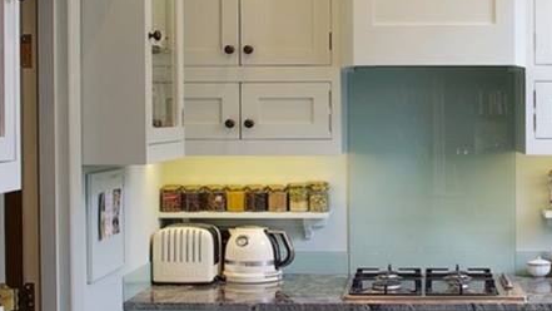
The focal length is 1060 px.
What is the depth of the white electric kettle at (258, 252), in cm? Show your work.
Endpoints: (223, 255), (295, 255)
Actual size ≈ 26.5 cm
Apparent size = 295 − 223 = 72 px
Depth = focal length × actual size ÷ apparent size = 1060 × 26.5 ÷ 72 = 390.1 cm
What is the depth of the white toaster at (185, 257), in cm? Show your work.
Endpoints: (150, 254), (221, 254)
Actual size ≈ 26.4 cm
Apparent size = 221 − 150 = 71 px
Depth = focal length × actual size ÷ apparent size = 1060 × 26.4 ÷ 71 = 394.1 cm
